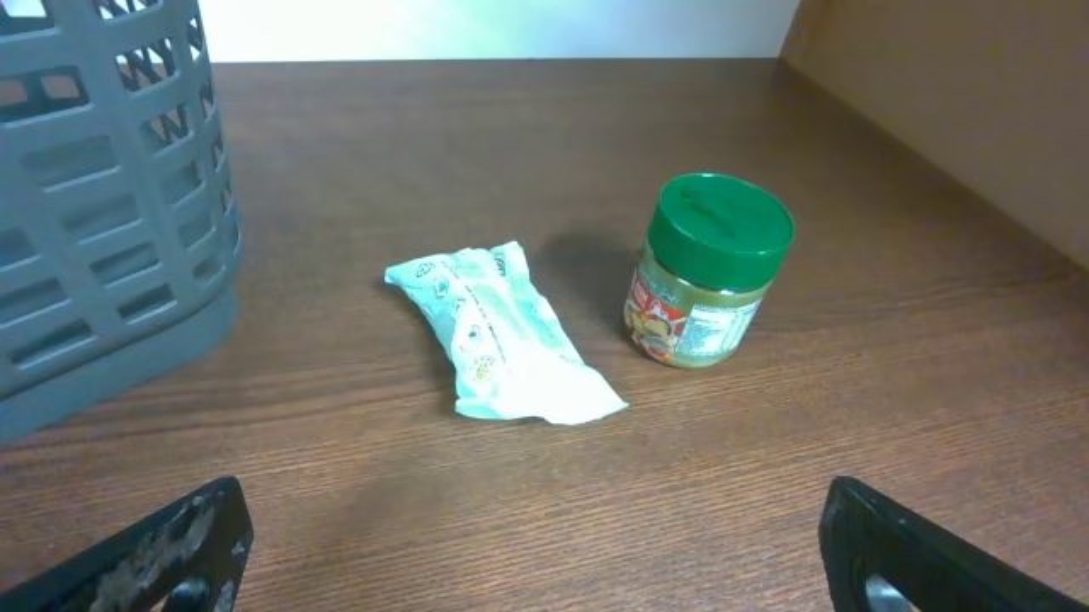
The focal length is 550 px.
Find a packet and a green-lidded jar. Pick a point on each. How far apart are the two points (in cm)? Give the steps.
Packet: at (528, 376), depth ≈ 25.3 cm
Green-lidded jar: at (720, 235), depth ≈ 25.0 cm
Offset in the image plane ≈ 10.8 cm
Depth offset = 25.3 − 25.0 = 0.3 cm
Distance = √(offset in the image plane² + depth offset²) = √(10.8² + 0.3²) = 10.8 cm
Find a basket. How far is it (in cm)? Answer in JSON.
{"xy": [119, 204], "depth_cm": 20.8}
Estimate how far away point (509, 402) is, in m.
0.25
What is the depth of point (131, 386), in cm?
25.4
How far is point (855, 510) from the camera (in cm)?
7.9
